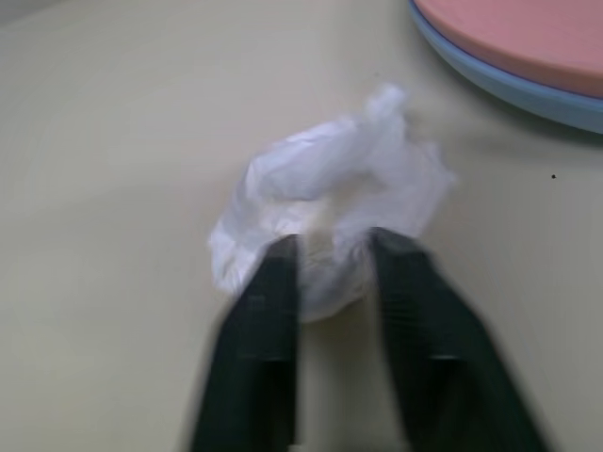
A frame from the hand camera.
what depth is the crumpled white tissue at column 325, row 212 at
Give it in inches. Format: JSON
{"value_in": 4.3}
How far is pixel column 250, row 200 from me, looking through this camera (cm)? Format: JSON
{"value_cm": 11.8}
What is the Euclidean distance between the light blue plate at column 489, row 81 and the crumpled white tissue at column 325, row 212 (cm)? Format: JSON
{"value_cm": 6.7}
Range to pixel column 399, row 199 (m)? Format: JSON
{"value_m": 0.107}
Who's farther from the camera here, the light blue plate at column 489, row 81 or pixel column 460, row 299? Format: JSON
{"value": "light blue plate at column 489, row 81"}
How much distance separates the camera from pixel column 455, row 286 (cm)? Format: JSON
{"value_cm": 9.2}
